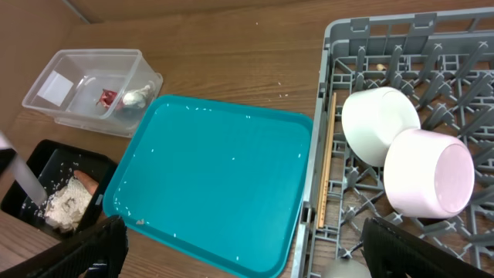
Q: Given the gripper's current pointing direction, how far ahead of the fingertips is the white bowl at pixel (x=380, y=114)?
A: 23.7cm.
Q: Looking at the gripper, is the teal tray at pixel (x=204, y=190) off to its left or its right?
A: Left.
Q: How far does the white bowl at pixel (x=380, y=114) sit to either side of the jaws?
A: 17.5cm right.
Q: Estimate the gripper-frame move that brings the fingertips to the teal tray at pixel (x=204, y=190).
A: 8.0cm left; 22.5cm down; 33.0cm forward.
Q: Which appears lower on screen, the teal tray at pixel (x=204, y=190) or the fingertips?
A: The fingertips.
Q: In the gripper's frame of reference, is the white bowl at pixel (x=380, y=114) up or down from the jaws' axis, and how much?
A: 3.6cm down.
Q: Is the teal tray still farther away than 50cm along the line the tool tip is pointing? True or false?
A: False.
